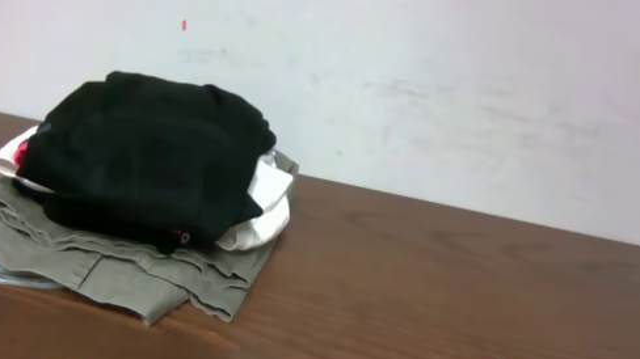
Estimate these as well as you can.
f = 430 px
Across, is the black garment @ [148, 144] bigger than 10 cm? yep
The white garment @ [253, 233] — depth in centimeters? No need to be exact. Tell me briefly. Approximately 38 cm.
